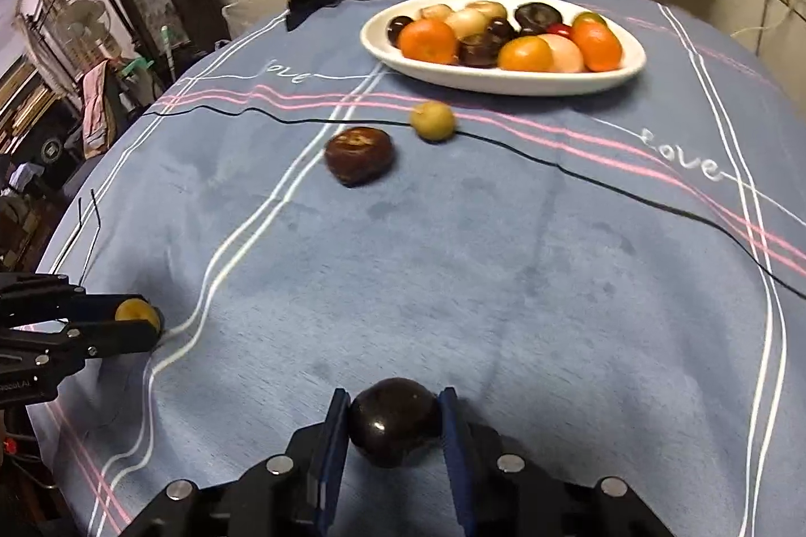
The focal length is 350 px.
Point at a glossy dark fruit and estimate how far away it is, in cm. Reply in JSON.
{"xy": [396, 414], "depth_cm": 11.0}
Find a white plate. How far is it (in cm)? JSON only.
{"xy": [459, 77], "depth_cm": 18.7}
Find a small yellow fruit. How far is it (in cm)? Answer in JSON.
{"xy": [431, 118], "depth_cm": 18.6}
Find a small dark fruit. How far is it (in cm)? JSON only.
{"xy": [396, 21], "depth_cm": 23.8}
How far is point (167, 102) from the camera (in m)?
0.340
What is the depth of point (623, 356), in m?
0.125
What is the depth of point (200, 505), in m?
0.062
